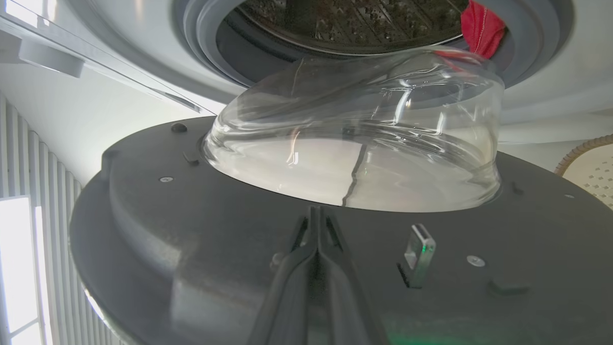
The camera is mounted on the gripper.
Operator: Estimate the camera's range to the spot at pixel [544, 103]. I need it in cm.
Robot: 27 cm
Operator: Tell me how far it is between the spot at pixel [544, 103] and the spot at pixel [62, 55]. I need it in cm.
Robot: 51 cm
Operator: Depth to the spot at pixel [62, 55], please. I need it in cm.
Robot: 22 cm
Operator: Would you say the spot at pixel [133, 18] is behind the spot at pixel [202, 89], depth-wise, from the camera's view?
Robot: no
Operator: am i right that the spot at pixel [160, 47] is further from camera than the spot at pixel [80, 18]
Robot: yes
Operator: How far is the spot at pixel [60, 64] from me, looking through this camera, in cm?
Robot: 22 cm
